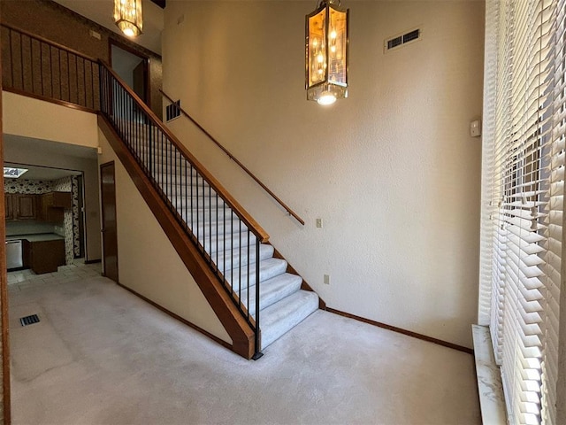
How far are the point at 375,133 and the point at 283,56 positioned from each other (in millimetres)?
1712

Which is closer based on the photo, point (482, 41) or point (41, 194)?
point (482, 41)

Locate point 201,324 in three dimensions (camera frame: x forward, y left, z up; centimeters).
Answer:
(253, 83, -114)

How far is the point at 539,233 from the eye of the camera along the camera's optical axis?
3.16 feet

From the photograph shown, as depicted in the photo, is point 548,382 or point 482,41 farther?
point 482,41

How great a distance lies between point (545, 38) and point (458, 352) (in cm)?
237

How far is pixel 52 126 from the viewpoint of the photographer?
3.68 meters

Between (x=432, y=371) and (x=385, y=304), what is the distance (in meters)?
0.71

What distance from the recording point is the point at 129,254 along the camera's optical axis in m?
3.57

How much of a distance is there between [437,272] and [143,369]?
265 cm

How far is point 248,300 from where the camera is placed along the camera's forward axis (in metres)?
2.30

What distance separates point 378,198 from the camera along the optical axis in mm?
2602

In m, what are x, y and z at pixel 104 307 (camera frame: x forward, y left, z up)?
(3.09, 2.22, -1.18)

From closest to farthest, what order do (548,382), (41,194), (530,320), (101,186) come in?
(548,382) → (530,320) → (101,186) → (41,194)

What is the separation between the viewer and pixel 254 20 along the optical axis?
11.8 feet

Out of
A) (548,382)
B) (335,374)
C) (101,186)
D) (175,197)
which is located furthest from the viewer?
(101,186)

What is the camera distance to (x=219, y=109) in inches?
161

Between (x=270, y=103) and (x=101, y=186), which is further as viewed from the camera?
(x=101, y=186)

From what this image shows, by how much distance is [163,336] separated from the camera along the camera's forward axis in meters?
2.44

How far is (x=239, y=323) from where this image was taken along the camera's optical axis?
7.16ft

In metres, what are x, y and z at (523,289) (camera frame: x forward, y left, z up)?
(0.98, -0.95, -0.30)

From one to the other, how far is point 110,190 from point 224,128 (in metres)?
2.06

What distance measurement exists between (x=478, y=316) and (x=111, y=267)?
16.1ft
